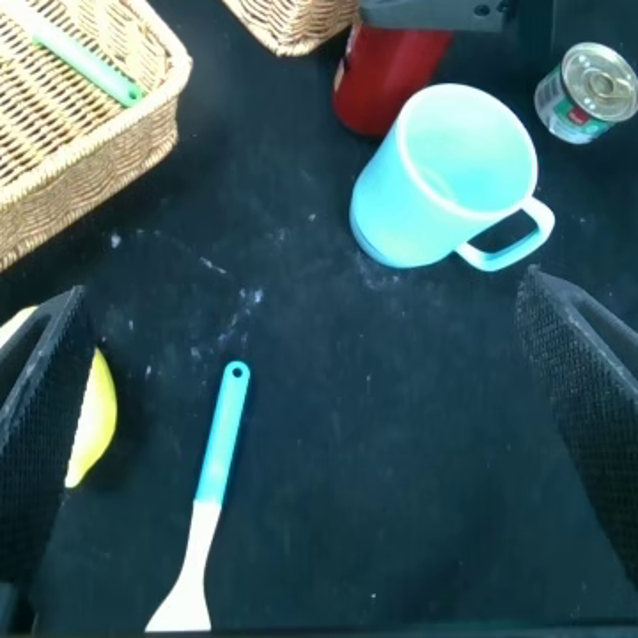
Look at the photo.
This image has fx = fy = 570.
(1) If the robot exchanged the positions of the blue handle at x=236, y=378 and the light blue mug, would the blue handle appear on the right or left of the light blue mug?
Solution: Right.
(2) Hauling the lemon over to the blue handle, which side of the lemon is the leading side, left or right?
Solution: Right.
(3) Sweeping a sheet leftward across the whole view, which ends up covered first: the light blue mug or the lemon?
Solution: The light blue mug.
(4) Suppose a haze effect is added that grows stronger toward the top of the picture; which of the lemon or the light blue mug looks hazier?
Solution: The light blue mug.
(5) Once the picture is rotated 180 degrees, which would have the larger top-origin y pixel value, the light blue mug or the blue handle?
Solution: The light blue mug.
